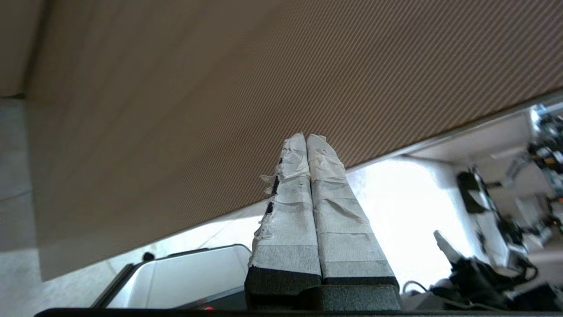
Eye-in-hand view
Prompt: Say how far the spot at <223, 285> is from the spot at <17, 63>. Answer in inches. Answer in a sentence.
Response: The vector from the spot at <223, 285> to the spot at <17, 63> has a length of 23.7 in.

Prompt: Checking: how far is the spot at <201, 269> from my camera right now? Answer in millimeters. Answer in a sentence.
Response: The spot at <201, 269> lies at roughly 601 mm from the camera.

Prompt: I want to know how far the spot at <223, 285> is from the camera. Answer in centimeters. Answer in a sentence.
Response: The camera sees the spot at <223, 285> at a depth of 61.9 cm.

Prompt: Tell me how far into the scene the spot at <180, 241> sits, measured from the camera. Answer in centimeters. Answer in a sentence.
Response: The distance between the lens and the spot at <180, 241> is 85.2 cm.

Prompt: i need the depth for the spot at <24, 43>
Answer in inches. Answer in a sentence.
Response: From where the picture was taken, the spot at <24, 43> is about 20.1 in away.

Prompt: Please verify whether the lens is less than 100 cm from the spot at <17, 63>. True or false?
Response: True.

